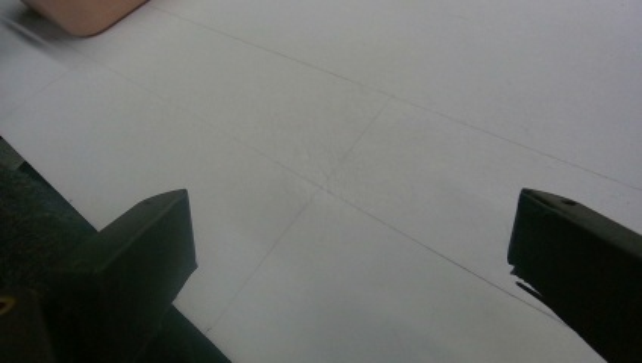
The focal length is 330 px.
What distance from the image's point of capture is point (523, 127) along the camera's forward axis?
21.6cm

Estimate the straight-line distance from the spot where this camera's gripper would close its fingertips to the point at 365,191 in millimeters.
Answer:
100

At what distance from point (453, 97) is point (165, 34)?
0.959ft

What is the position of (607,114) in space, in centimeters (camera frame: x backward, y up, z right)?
(-21.1, 4.3, 18.6)

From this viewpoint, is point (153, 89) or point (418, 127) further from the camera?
point (153, 89)

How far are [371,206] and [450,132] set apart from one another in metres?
0.077

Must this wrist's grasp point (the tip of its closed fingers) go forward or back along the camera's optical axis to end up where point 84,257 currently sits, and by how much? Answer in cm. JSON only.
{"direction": "back", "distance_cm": 5.2}

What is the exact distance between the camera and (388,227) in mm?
195

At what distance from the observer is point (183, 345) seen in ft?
0.581

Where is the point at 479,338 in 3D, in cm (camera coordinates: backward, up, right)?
(-15.8, -7.6, 7.7)

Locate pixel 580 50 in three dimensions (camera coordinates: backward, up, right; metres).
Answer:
(-0.243, 0.097, 0.193)

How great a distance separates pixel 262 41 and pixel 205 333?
0.824 ft

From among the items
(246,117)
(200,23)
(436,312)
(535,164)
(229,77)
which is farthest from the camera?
(200,23)

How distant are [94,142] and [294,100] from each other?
17.1cm

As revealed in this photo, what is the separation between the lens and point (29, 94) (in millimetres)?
320

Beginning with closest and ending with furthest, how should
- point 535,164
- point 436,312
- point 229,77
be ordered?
point 436,312 < point 535,164 < point 229,77

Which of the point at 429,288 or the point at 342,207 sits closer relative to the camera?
the point at 429,288

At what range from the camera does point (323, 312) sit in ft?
0.578

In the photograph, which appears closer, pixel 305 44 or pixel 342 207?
pixel 342 207

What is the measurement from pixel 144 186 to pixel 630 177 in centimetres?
31.1

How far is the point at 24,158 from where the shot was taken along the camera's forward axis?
0.275 m

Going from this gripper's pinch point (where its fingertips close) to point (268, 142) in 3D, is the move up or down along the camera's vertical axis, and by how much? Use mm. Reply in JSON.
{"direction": "up", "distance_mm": 35}

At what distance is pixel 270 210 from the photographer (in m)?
0.214

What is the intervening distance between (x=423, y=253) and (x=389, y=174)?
0.181 ft

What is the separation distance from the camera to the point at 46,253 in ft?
0.688

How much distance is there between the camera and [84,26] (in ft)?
1.141

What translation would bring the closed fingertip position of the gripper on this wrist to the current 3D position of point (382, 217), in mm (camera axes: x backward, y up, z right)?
(-87, -15, 29)
